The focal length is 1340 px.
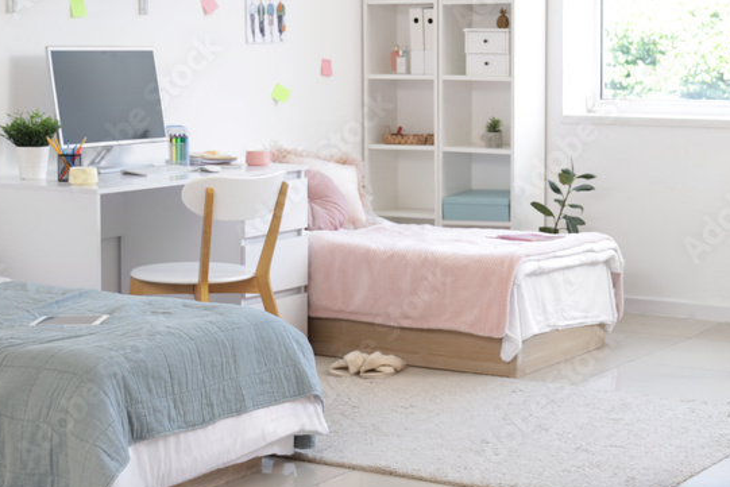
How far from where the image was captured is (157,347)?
3.21 meters

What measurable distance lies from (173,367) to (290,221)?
1669 millimetres

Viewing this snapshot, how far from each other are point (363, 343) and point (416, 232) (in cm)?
58

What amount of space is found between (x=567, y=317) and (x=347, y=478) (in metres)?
1.59

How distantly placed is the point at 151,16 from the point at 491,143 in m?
1.71

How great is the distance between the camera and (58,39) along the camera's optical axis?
450 centimetres

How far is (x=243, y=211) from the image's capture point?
4.13 metres

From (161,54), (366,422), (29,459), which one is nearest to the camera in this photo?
(29,459)

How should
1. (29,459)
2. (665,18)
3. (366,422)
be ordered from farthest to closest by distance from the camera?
(665,18)
(366,422)
(29,459)

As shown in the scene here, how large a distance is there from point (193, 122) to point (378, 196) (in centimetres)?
130

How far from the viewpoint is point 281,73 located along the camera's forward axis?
552cm

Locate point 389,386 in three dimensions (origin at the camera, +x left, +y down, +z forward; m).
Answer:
(-0.08, 0.47, 4.47)

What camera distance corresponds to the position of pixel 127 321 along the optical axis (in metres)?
3.41

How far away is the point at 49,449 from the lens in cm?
303

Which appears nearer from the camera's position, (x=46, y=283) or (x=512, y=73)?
(x=46, y=283)

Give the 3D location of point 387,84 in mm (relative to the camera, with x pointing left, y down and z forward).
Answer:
(-105, -734, 6148)

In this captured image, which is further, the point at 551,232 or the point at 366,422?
the point at 551,232

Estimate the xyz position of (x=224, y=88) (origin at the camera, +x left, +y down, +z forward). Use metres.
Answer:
(0.55, -0.61, 5.23)

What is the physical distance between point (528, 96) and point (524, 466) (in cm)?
255

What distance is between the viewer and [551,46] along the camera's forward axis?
587 cm

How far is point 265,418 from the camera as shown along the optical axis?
348 centimetres

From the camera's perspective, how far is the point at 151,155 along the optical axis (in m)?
4.85

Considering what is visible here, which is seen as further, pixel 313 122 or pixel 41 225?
pixel 313 122
